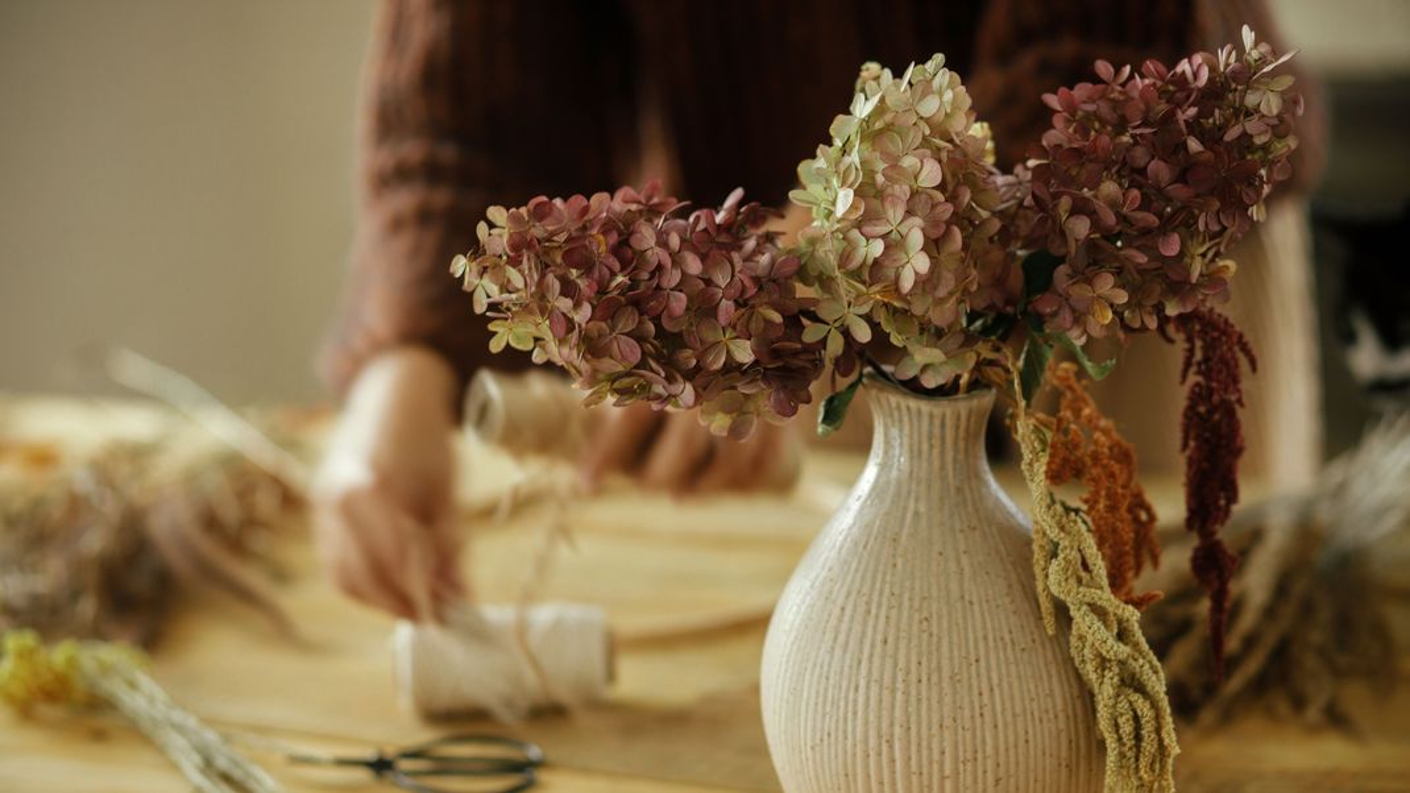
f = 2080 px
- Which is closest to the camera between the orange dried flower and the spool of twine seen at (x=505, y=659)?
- the orange dried flower
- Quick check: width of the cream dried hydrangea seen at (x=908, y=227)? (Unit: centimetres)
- 8.1 cm
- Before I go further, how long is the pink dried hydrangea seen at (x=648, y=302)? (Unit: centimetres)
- 15.5 cm
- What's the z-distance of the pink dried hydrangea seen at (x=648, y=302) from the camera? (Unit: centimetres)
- 84.6 cm
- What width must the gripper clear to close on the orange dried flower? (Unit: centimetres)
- 3.7 cm
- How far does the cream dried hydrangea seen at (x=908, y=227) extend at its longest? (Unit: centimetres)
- 13.0 cm
